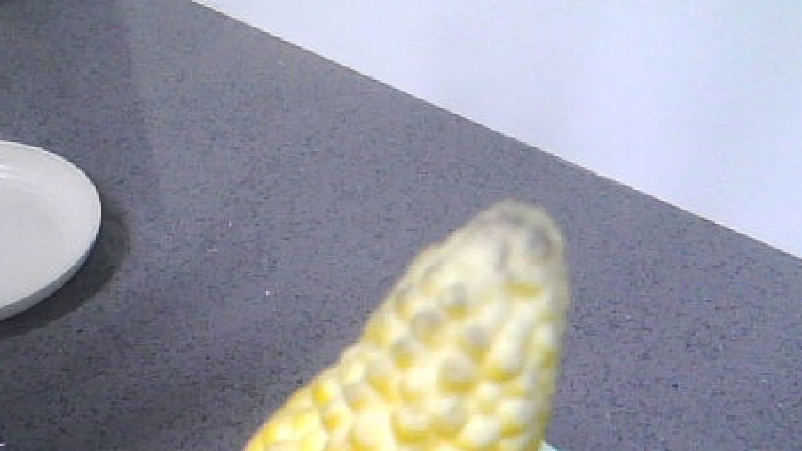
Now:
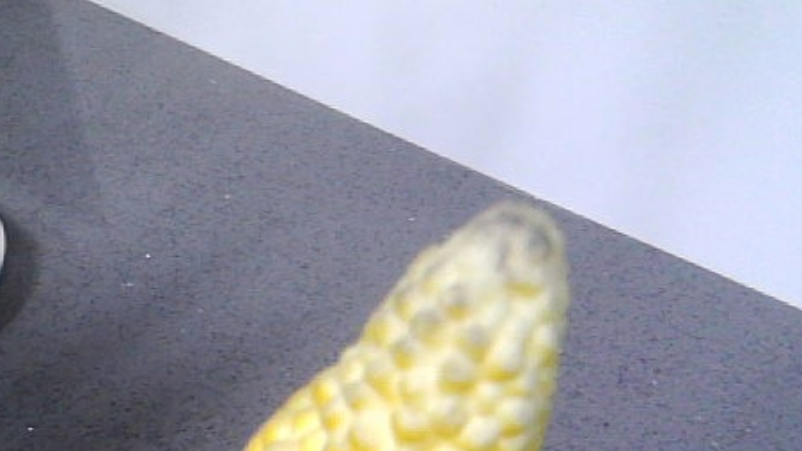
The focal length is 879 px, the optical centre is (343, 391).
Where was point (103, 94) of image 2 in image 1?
[178, 74]
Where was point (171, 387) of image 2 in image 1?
[260, 344]
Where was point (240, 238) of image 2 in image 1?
[316, 209]
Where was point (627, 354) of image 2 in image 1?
[692, 321]
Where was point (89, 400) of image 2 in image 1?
[185, 354]
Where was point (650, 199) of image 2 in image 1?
[712, 176]
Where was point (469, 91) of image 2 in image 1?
[536, 71]
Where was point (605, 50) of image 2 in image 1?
[675, 31]
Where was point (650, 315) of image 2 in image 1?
[713, 285]
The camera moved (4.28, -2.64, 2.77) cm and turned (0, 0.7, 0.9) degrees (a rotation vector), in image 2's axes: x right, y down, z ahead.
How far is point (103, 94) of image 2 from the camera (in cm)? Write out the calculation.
Match in image 1: (178, 74)
Lens distortion: small
With the camera's turn undone = (178, 74) rotated by (0, -0.7, -0.9) degrees = (162, 76)
Shift in x = 162 - 103 = 59 px
Pixels from centre = 162 - 343 = -181 px
Depth = (focal length * move right - pixels from centre * move ahead) / shift = (879 * 4.28 - (-181) * 2.77) / 59 = (3762.12 - (-501.37)) / 59 = 4263.49 / 59 = 72.3 cm
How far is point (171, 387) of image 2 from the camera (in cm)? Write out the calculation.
Match in image 1: (260, 344)
Lens distortion: small
With the camera's turn undone = (260, 344) rotated by (0, -0.7, -0.9) degrees = (248, 345)
Shift in x = 248 - 171 = 77 px
Pixels from centre = 248 - 343 = -95 px
Depth = (focal length * move right - pixels from centre * move ahead) / shift = (879 * 4.28 - (-95) * 2.77) / 77 = (3762.12 - (-263.15)) / 77 = 4025.27 / 77 = 52.3 cm
